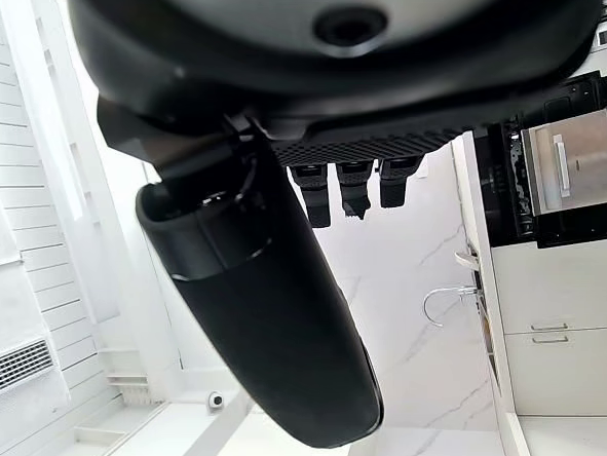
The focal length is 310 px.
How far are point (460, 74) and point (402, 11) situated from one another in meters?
0.014

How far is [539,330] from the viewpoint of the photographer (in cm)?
130.0

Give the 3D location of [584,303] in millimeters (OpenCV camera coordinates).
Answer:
(1154, 309, 1228)

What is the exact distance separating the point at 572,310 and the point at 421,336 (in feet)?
3.009

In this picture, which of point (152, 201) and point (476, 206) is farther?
point (476, 206)

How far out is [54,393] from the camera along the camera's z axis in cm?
112.4

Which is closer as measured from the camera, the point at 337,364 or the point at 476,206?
the point at 337,364

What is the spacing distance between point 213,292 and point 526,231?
152.7 cm

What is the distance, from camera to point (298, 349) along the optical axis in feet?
0.247

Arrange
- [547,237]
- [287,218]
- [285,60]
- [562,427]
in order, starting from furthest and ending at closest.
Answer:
1. [562,427]
2. [547,237]
3. [287,218]
4. [285,60]

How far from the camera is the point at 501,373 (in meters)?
1.362

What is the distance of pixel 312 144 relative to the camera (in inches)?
2.54

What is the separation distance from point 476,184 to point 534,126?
12.79 inches

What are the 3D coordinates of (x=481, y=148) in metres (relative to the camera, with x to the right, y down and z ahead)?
(0.738, -0.329, 1.290)

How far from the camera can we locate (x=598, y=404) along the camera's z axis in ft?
4.106

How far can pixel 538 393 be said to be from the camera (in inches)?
52.57

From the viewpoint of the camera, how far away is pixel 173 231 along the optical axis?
63 millimetres

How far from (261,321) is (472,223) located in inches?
59.67

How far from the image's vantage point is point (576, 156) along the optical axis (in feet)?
3.167

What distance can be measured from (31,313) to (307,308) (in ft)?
4.682

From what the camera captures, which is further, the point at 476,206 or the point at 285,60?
the point at 476,206

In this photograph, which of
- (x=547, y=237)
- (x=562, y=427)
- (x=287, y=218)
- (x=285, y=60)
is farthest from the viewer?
(x=562, y=427)

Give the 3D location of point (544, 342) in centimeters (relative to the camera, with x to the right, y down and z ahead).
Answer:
(104.6, 49.6, 129.9)
